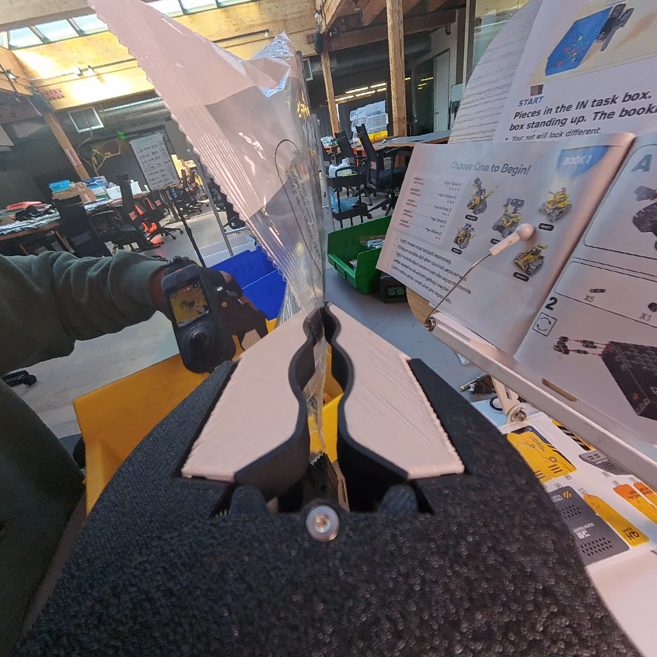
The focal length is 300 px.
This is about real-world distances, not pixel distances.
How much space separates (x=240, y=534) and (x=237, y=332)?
309mm

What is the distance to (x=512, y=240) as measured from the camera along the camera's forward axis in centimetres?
19.4

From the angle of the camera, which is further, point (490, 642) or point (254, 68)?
point (254, 68)

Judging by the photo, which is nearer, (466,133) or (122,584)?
(122,584)

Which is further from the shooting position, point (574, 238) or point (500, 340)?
point (500, 340)

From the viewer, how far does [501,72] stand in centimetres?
22.0

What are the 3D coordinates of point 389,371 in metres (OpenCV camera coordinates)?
(0.019, 0.014, 0.091)

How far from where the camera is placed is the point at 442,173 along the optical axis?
0.265 meters

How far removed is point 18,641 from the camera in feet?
0.835

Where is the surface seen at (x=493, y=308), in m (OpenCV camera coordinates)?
(0.116, -0.013, 0.210)

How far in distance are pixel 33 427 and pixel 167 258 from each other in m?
4.367

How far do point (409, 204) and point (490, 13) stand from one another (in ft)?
21.086

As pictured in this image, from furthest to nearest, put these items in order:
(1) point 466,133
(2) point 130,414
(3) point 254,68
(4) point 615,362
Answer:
(2) point 130,414 → (1) point 466,133 → (4) point 615,362 → (3) point 254,68

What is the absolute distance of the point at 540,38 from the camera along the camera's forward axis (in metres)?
0.194

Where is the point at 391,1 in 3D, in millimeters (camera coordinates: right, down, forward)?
(856, -4488, 4154)

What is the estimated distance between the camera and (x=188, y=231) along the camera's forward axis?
2.185 meters

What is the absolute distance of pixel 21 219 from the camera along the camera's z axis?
2.893 m

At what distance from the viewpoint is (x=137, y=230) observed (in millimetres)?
3384

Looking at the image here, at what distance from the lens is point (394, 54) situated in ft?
14.139

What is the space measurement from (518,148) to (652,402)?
0.171 metres

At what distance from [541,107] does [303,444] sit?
0.823 feet

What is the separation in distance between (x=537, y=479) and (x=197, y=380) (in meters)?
0.408

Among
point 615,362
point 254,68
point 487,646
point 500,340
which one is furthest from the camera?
point 500,340
